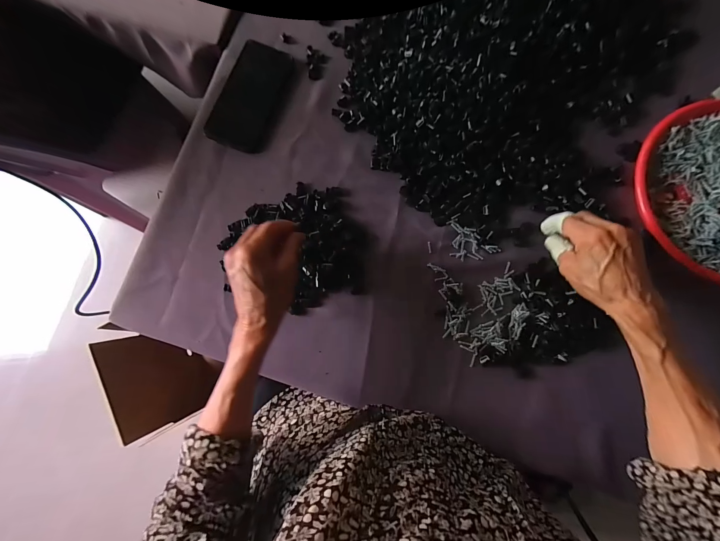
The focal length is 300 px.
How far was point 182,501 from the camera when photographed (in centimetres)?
25.4

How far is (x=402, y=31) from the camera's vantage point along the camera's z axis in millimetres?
438

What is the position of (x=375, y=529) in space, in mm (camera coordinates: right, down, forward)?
(10, 176, 206)

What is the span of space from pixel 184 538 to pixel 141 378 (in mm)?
658

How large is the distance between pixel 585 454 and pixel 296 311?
1.261 ft

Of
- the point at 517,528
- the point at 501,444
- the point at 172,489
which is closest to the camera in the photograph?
the point at 517,528

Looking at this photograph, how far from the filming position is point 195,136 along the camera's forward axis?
16.89 inches

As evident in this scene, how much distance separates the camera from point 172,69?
546 millimetres

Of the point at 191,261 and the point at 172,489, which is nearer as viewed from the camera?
the point at 172,489

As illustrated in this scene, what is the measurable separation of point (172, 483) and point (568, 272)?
0.433 metres

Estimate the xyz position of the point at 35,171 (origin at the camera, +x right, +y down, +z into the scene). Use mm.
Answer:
(-663, -202, 620)

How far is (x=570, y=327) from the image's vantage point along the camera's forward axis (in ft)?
1.202

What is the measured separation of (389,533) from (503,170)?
40.0cm

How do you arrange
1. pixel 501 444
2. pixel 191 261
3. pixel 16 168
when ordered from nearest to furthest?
1. pixel 501 444
2. pixel 191 261
3. pixel 16 168

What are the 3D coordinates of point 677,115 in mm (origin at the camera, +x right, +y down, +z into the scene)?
(409, -200, 390)

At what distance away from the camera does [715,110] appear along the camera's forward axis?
0.394 m

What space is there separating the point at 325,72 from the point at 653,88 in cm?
45.8

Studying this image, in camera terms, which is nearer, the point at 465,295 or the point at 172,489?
the point at 172,489

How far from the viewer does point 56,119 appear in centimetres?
56.6

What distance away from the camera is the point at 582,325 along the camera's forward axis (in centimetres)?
36.6

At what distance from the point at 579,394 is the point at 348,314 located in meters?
0.297

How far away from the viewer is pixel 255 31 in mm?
456

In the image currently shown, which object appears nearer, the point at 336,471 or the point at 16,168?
the point at 336,471
